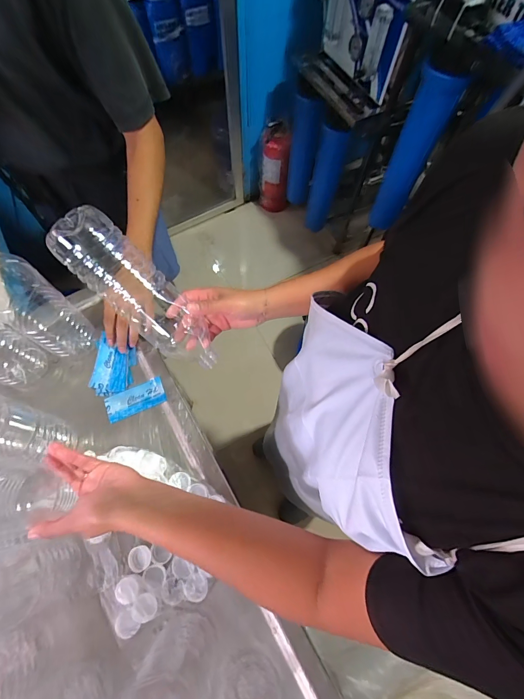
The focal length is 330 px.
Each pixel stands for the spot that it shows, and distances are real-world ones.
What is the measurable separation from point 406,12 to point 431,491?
120.0cm

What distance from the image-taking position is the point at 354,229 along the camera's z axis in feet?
5.709

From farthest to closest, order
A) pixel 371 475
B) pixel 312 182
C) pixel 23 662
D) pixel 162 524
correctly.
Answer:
pixel 312 182 > pixel 23 662 > pixel 162 524 > pixel 371 475

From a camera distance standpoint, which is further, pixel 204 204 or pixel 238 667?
pixel 204 204

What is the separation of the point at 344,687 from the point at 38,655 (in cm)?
48.1

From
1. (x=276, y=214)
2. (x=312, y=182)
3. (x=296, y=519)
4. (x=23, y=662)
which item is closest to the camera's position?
(x=23, y=662)

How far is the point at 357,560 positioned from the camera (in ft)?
1.020

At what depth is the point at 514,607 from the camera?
17.7 centimetres

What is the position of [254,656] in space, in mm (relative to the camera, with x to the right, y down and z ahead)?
(-9, 404, 435)

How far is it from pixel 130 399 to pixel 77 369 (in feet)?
0.404

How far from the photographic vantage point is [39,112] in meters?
0.586

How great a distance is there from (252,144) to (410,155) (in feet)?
2.897

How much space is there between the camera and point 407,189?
3.509ft

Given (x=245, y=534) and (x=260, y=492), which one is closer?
(x=245, y=534)

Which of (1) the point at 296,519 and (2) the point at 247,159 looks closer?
(1) the point at 296,519

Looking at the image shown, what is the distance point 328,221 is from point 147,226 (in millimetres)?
1380

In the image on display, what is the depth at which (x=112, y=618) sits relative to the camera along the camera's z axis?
0.443 m

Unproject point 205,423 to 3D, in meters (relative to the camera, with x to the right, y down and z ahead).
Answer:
(-0.233, 0.308, 1.371)

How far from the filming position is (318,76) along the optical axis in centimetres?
120.6

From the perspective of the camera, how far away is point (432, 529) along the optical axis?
0.716ft

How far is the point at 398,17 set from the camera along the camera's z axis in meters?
0.888

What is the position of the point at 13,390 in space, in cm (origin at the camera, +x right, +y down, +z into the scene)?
(-41.5, 6.8, 55.3)

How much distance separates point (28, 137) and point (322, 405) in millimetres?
720
